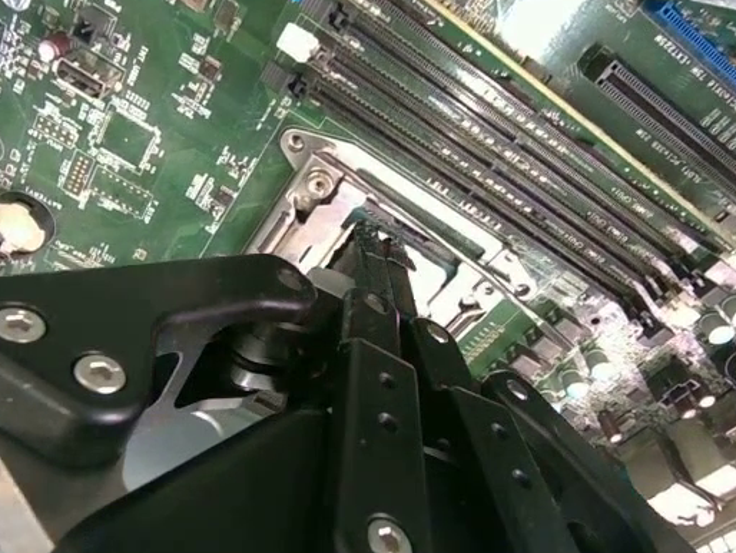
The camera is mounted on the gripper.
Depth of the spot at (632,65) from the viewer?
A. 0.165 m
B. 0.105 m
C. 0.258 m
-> A.
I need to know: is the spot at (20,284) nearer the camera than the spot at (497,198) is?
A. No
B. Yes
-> B.
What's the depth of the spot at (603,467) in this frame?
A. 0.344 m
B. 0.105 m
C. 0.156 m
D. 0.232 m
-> B.
